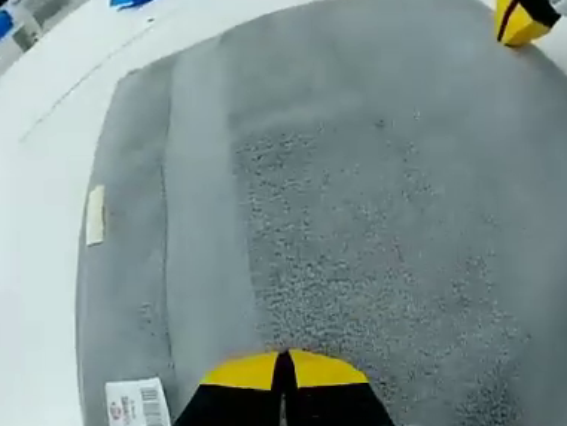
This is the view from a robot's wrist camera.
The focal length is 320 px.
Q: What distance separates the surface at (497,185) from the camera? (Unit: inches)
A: The depth is 5.3 in.
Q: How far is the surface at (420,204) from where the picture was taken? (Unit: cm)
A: Somewhere near 14.0 cm.
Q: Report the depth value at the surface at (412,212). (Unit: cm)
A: 14.0 cm.
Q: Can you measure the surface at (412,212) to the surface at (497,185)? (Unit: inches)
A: About 2.0 in apart.
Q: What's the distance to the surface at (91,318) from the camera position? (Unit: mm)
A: That's 149 mm.
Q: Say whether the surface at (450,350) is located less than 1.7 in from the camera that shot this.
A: no
